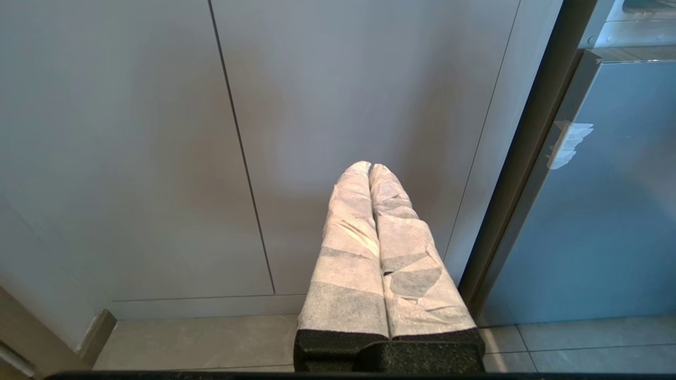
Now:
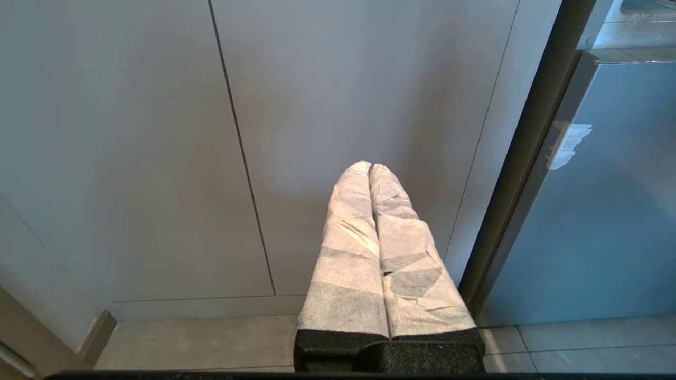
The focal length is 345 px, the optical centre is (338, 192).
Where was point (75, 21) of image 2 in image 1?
[73, 21]
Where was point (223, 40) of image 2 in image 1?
[222, 40]
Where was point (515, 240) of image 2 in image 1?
[515, 240]
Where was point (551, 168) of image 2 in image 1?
[552, 167]
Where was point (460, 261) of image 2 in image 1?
[460, 261]
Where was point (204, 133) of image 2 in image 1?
[203, 133]
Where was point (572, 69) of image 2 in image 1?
[573, 69]
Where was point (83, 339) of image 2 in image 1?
[83, 338]
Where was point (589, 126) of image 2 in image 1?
[590, 126]
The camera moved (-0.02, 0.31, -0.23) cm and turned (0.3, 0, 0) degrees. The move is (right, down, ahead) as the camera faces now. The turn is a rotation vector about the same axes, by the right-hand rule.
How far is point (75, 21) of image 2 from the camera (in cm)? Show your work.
Same point in image 1: (73, 21)
Lens distortion: small
With the camera's turn undone = (73, 21) rotated by (-0.3, 0, 0) degrees = (74, 23)
Parallax in y = 23 − 21 = 2 px, too small to triangulate
Estimated depth ≈ 48.5 cm
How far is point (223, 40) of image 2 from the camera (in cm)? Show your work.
Same point in image 1: (222, 40)
Lens distortion: small
With the camera's turn undone = (222, 40) rotated by (-0.3, 0, 0) degrees = (222, 42)
Parallax in y = 42 − 40 = 2 px, too small to triangulate
Estimated depth ≈ 51.8 cm
